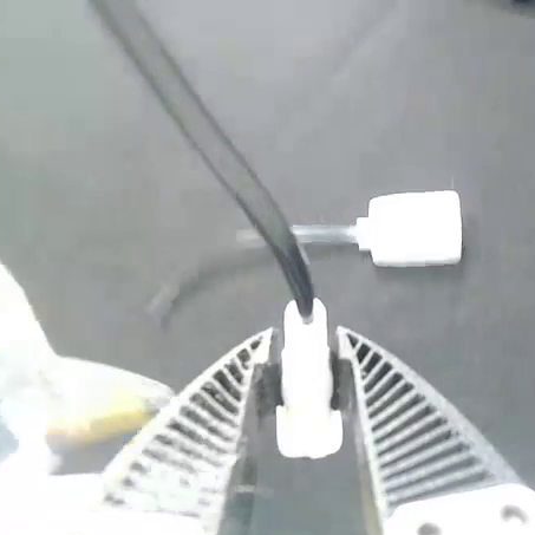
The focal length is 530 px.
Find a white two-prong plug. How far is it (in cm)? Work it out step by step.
Location: (306, 395)
Edges: (310, 321), (310, 457)
Size in the image = 457 − 321 = 136 px
Real size ≈ 3.2 cm
Distance = focal length × real size / size in the image = 530 × 3.2 / 136 = 12.5 cm
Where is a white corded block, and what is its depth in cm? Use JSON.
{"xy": [412, 229], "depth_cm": 29.1}
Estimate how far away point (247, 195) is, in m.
0.106
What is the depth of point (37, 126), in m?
0.432
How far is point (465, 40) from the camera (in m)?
0.407
